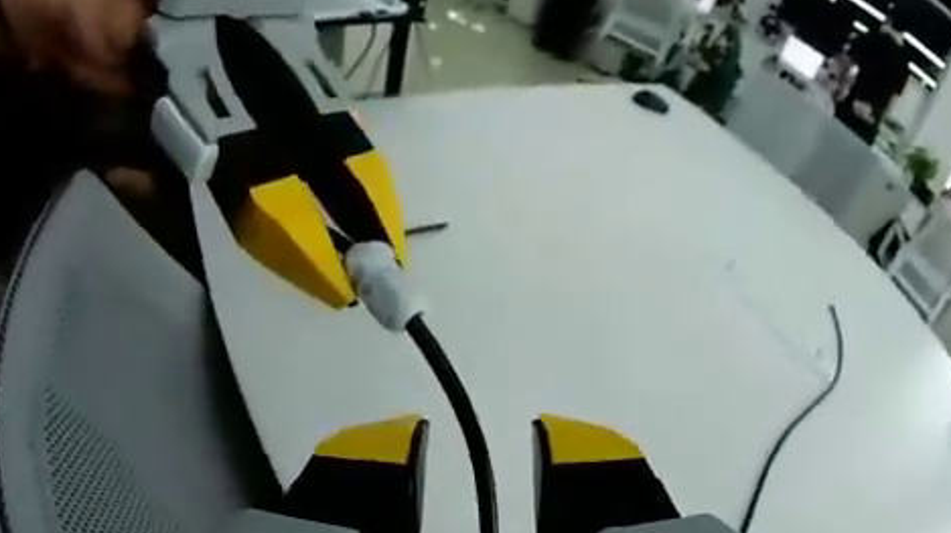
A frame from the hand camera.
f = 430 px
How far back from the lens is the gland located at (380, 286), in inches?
The depth is 5.4 inches.

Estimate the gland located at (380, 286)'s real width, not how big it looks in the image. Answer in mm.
Approximately 18 millimetres.

